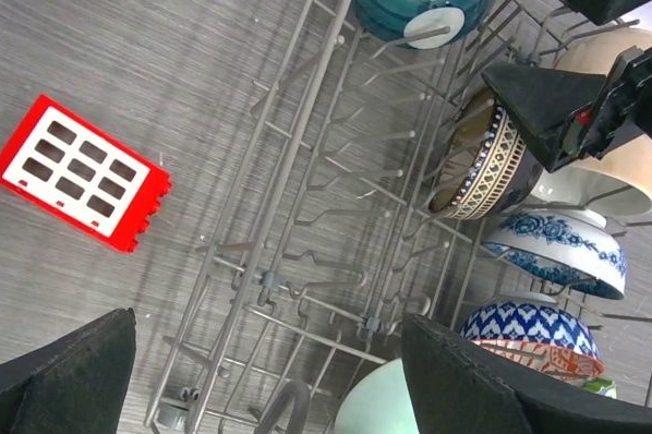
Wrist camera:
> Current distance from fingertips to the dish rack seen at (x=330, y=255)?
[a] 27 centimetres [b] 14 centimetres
a
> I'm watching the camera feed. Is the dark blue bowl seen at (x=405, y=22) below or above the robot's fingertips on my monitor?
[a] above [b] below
a
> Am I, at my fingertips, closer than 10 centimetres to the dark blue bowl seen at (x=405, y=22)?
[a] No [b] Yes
a
